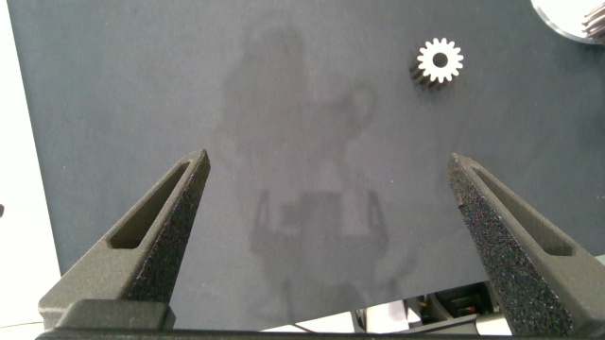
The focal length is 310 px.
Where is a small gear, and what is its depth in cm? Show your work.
Location: (436, 66)
Edge pixels: (420, 48), (452, 80)
Size in the image = √((452 − 420)² + (80 − 48)²) = 45 px
Actual size ≈ 4.3 cm
Depth = focal length × actual size / size in the image = 310 × 4.3 / 45 = 29.6 cm
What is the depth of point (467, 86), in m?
0.310
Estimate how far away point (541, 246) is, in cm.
8.8
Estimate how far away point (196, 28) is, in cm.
31.8
